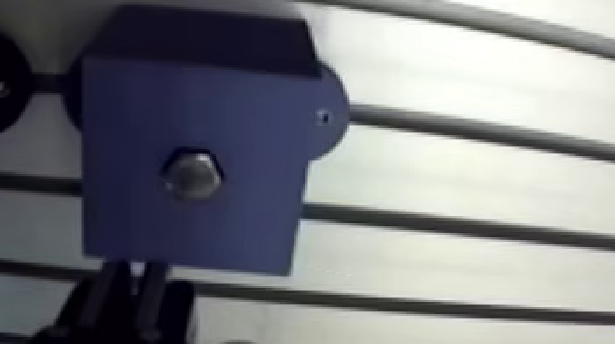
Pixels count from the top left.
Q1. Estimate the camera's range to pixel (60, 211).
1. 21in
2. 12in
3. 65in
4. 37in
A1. 2.

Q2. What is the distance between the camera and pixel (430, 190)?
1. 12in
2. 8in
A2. 1.

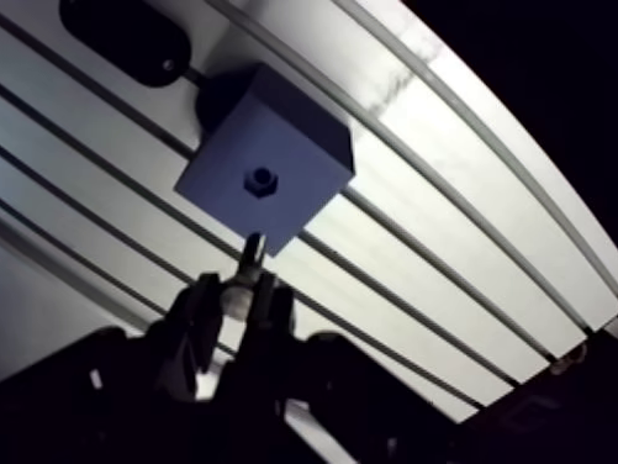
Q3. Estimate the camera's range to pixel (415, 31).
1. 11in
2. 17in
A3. 1.

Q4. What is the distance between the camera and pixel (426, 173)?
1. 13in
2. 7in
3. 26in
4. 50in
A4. 1.

